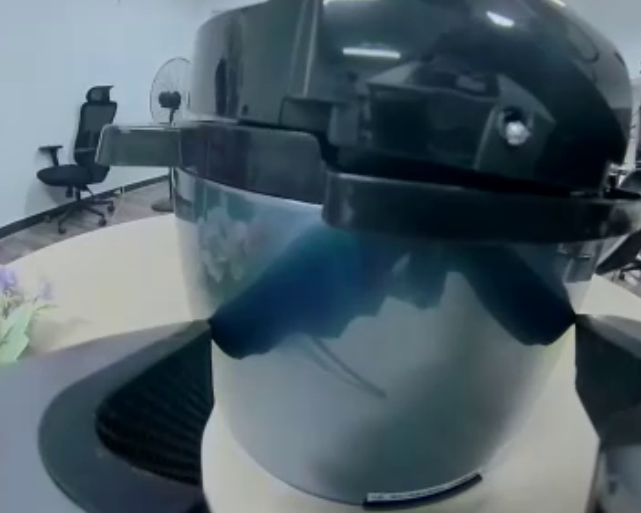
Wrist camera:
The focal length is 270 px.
**Please identify which of the pressure cooker @ x=399, y=333 and pixel x=621, y=37 is nearest the camera.**
pressure cooker @ x=399, y=333

**What's the camera's distance to pixel x=199, y=15, in feet? Digits only.**
10.4

**When you look at this picture and think about how far things are from the camera, which would you say is nearer, pixel x=627, y=55 or pixel x=590, y=305?**
pixel x=590, y=305

**Give me the depth of pixel x=623, y=22. Measure in feet. Digits only.**
4.3

**Does pixel x=548, y=205 appear closer to the camera than pixel x=610, y=33 in this picture? (Y/N)**
Y

**If you stretched a string from pixel x=623, y=22 straight to the pressure cooker @ x=399, y=333, how long would it be, in feet? Digits only.**
17.1

**Determine the distance from pixel x=610, y=33 to pixel x=621, y=37. Measure in feet. Digits only.**
0.6

